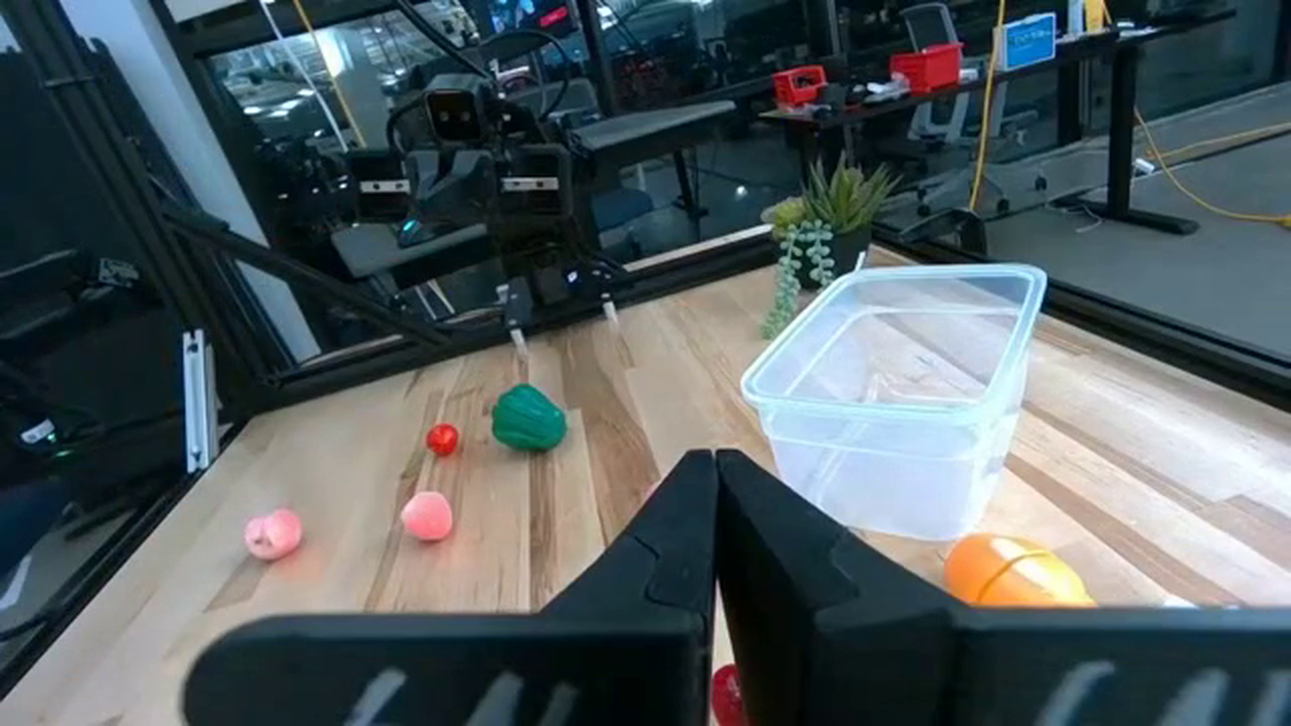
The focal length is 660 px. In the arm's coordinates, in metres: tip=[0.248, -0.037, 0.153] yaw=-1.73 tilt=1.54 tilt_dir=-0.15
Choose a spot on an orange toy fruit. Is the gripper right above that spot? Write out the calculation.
Orange toy fruit: at (1005, 573)
Where the gripper would land: below the picture
Error right in the picture ≈ 0.095 m
Error up in the picture ≈ 0.108 m
Picture right, in the arm's axes = (cos(yaw), sin(yaw)) = (cos(-1.73), sin(-1.73)) = (-0.159, -0.987)
Picture up, in the arm's axes = (-sin(yaw), cos(yaw)) = (0.987, -0.159)
Move = error right · picture right + error up · picture up = 0.095 · (-0.159, -0.987) + 0.108 · (0.987, -0.159) = (0.091, -0.111) m
Target = tip + move = (0.248, -0.037) + (0.091, -0.111) = (0.339, -0.148) m
Distance to move = √(0.091² + (-0.111)²) = 0.144 m
Lined up (within 0.02 m)? 0.144 ≥ 0.02, so no
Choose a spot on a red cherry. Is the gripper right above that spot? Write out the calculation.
Red cherry: at (440, 440)
Where the gripper would land: below the picture
Error right in the picture ≈ -0.221 m
Error up in the picture ≈ 0.357 m
Picture right, in the arm's axes = (cos(yaw), sin(yaw)) = (cos(-1.73), sin(-1.73)) = (-0.159, -0.987)
Picture up, in the arm's axes = (-sin(yaw), cos(yaw)) = (0.987, -0.159)
Move = error right · picture right + error up · picture up = -0.221 · (-0.159, -0.987) + 0.357 · (0.987, -0.159) = (0.387, 0.161) m
Target = tip + move = (0.248, -0.037) + (0.387, 0.161) = (0.635, 0.124) m
Distance to move = √(0.387² + 0.161²) = 0.419 m
Lined up (within 0.02 m)? 0.419 ≥ 0.02, so no
